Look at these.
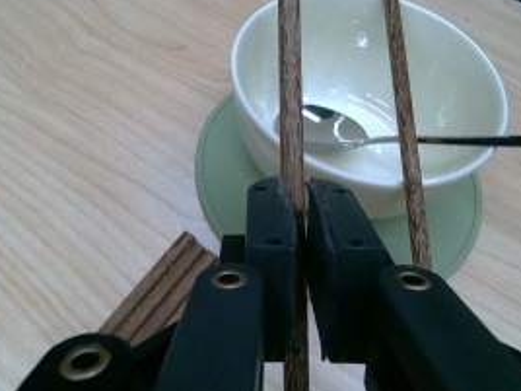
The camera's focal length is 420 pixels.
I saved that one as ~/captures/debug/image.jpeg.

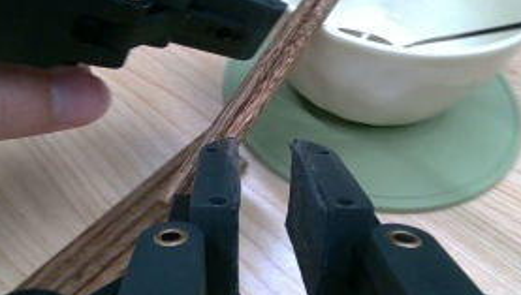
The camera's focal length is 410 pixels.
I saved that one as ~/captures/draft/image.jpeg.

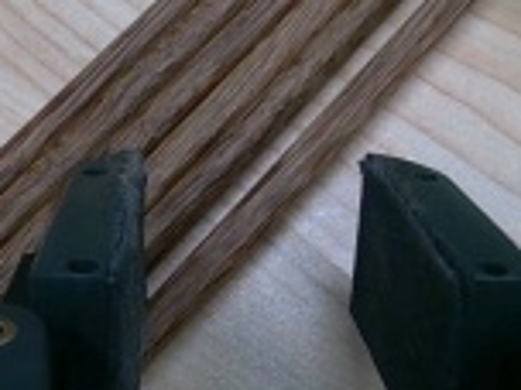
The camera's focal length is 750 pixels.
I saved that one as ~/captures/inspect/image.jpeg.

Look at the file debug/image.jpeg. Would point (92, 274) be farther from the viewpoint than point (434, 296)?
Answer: Yes.
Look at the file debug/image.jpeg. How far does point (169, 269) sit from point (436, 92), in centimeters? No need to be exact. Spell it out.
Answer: Sixteen centimetres.
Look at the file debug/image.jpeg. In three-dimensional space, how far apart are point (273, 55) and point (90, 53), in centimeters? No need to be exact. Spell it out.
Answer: Thirteen centimetres.
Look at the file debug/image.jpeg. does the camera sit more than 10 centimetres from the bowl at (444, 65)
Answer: Yes.
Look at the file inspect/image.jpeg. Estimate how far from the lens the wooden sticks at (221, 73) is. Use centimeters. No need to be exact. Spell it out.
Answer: Thirteen centimetres.
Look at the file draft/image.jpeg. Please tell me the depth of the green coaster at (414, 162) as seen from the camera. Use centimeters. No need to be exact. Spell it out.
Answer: Twenty centimetres.
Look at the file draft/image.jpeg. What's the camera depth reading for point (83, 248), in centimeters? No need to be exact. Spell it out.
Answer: Sixteen centimetres.
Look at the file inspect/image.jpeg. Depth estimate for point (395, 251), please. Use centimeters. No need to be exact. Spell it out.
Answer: Eight centimetres.
